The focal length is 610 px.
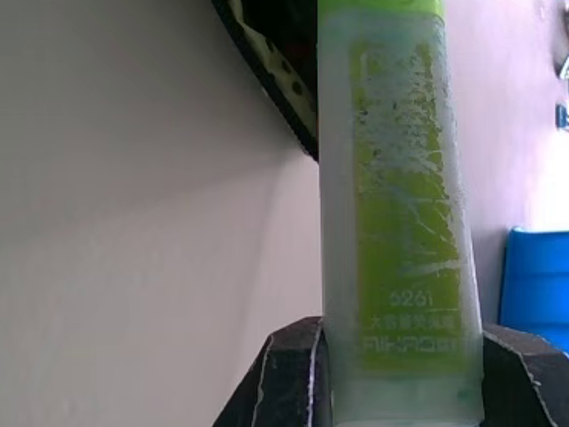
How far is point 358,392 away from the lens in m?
0.086

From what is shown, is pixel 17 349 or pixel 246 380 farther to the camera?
pixel 17 349

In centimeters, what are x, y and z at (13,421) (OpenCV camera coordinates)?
(-7.4, 5.7, 16.8)

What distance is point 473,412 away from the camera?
0.275 ft

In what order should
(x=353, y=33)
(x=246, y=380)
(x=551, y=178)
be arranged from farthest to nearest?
(x=551, y=178), (x=353, y=33), (x=246, y=380)

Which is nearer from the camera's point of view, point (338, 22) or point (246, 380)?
point (246, 380)

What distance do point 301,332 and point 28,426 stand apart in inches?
4.59

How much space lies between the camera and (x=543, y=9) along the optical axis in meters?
0.554

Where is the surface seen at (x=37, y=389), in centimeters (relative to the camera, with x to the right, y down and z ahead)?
(-6.9, 5.0, 17.4)

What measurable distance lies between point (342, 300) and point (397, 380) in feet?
0.050

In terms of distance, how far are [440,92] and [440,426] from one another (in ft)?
0.188

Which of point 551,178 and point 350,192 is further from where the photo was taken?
point 551,178

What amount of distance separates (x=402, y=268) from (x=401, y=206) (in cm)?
1.1

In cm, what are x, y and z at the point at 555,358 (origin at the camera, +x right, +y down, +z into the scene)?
(3.6, 1.9, 7.5)

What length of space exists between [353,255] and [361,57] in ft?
0.123

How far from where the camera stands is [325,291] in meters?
0.097

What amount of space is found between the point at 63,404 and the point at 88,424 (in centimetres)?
1.0

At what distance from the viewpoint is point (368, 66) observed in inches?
4.27

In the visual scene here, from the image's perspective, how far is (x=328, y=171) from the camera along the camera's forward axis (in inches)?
4.10

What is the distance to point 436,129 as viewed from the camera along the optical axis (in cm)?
10.3

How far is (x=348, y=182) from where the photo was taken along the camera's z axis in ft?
0.329

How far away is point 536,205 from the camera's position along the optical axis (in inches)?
20.05

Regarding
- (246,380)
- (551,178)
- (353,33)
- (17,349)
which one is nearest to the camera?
(246,380)
